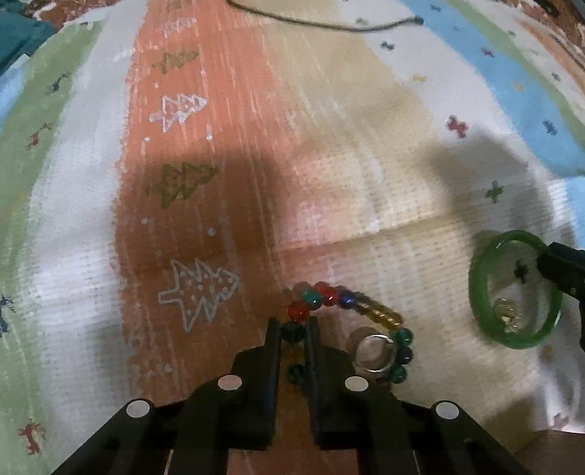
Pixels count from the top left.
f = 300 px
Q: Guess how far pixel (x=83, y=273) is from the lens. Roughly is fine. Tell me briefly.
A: 13 cm from the camera.
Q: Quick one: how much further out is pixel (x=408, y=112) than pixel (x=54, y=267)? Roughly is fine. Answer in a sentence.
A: Pixel (x=408, y=112) is farther by 5 cm.
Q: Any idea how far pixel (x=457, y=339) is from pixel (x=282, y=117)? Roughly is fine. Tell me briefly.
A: roughly 17 cm
